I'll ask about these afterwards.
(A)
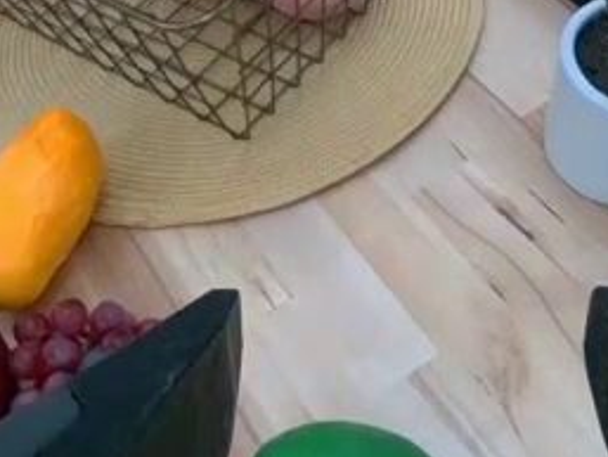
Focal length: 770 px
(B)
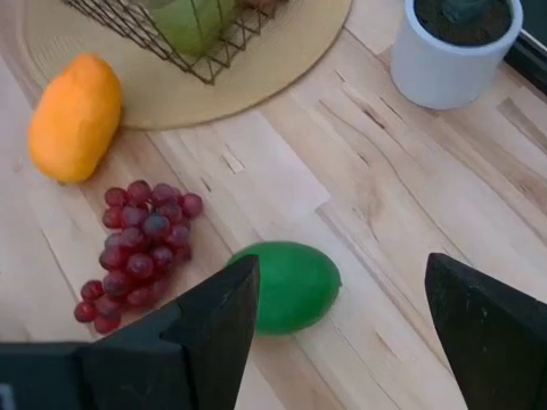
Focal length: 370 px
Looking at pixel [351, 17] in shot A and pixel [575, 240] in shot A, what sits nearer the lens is pixel [575, 240] in shot A.
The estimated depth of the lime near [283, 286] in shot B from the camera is 23.9 cm.
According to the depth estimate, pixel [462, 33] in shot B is 28.3 cm from the camera.
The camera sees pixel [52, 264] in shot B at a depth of 32.9 cm.
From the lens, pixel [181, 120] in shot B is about 36.3 cm away.
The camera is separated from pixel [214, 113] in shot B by 36.1 cm.
